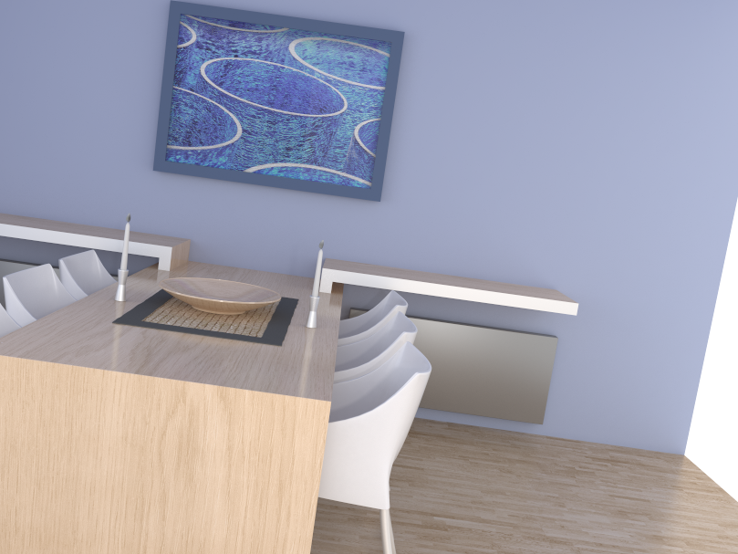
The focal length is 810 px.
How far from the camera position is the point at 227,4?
4.32 meters

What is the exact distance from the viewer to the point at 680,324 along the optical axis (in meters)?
4.60

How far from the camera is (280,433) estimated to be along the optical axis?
2.23 m

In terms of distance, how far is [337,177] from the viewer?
4390 mm

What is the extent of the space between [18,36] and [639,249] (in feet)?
11.8

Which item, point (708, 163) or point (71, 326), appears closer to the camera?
point (71, 326)

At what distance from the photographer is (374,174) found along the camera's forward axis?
4391 mm

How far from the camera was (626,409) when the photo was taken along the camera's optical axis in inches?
183

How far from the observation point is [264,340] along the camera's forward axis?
2807mm

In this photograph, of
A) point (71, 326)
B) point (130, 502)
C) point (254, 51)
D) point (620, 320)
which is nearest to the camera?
point (130, 502)

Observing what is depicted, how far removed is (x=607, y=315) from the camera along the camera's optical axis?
458 cm

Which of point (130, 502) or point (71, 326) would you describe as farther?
point (71, 326)

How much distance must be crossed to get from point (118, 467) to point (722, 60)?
378cm

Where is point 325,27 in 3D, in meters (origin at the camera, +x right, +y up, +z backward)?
(-0.23, 1.32, -4.28)

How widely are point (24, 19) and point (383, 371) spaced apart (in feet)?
9.78

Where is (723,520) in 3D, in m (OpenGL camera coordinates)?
(1.62, -1.12, -3.78)

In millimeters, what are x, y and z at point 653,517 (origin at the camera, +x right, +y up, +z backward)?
(1272, -1078, -3674)

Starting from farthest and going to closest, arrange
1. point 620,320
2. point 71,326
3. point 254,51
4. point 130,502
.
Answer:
point 620,320
point 254,51
point 71,326
point 130,502

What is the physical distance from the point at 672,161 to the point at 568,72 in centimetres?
75

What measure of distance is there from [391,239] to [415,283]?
504mm

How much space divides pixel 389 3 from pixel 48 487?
10.2 feet

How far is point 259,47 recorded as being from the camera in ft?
14.1

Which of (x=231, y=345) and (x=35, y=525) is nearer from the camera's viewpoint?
(x=35, y=525)
